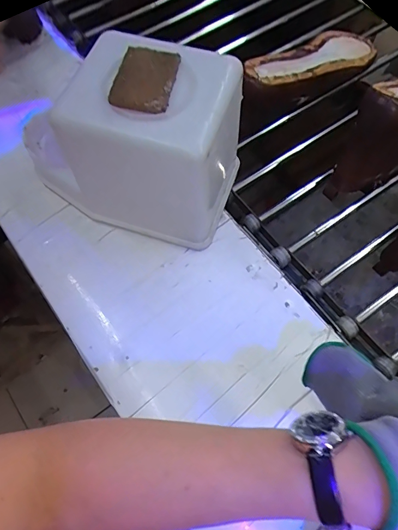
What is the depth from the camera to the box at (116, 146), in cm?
43.2
